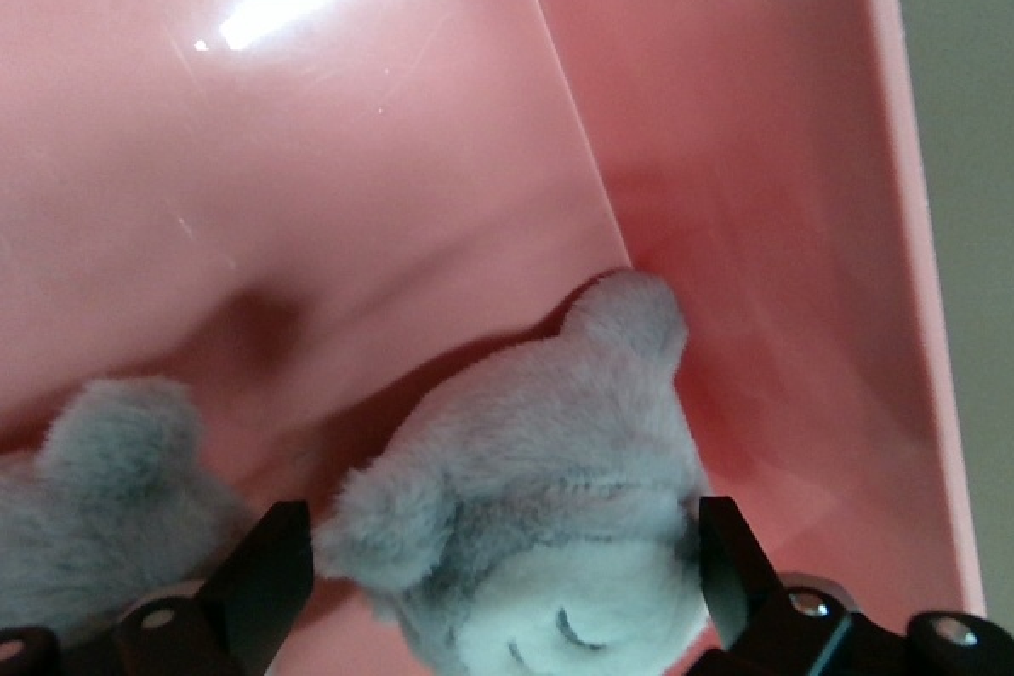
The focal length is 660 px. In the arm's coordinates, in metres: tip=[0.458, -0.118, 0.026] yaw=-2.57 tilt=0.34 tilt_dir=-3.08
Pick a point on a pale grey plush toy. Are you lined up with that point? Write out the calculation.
Pale grey plush toy: at (519, 527)
Spot straight below the gripper: (504, 509)
Error right in the picture ≈ -0.004 m
Error up in the picture ≈ 0.017 m, ignoring height (the point only appears below the landing spot because of the viewpoint)
Picture right, in the arm's axes = (cos(yaw), sin(yaw)) = (cos(-2.57), sin(-2.57)) = (-0.841, -0.541)
Picture up, in the arm's axes = (-sin(yaw), cos(yaw)) = (0.541, -0.841)
Move = error right · picture right + error up · picture up = -0.004 · (-0.841, -0.541) + 0.017 · (0.541, -0.841) = (0.013, -0.012) m
New position = tip + move = (0.458, -0.118) + (0.013, -0.012) = (0.471, -0.130) m
Distance to move = √(0.013² + (-0.012)²) = 0.018 m
Lined up (within 0.02 m)? 0.018 < 0.02, so yes
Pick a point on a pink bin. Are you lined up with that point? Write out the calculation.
Pink bin: at (293, 194)
Spot straight below the gripper: (504, 509)
Error right in the picture ≈ -0.042 m
Error up in the picture ≈ 0.077 m
Picture right, in the arm's axes = (cos(yaw), sin(yaw)) = (cos(-2.57), sin(-2.57)) = (-0.841, -0.541)
Picture up, in the arm's axes = (-sin(yaw), cos(yaw)) = (0.541, -0.841)
Move = error right · picture right + error up · picture up = -0.042 · (-0.841, -0.541) + 0.077 · (0.541, -0.841) = (0.077, -0.042) m
New position = tip + move = (0.458, -0.118) + (0.077, -0.042) = (0.535, -0.160) m
Distance to move = √(0.077² + (-0.042)²) = 0.088 m
Lined up (within 0.02 m)? 0.088 ≥ 0.02, so no
